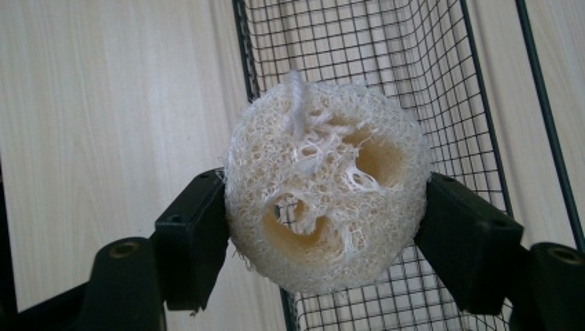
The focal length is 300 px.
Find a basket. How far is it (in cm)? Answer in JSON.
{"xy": [392, 44], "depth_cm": 26.8}
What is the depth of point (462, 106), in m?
0.260
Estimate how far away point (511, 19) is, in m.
0.265
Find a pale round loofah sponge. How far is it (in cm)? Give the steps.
Pixel: (327, 163)
Edge pixels: (304, 291), (344, 86)
Size in the image = sqrt((344 - 304)^2 + (291 - 86)^2) = 209 px
Physical size ≈ 5.1 cm
Depth = focal length * physical size / size in the image = 300 * 5.1 / 209 = 7.3 cm
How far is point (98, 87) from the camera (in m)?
0.272
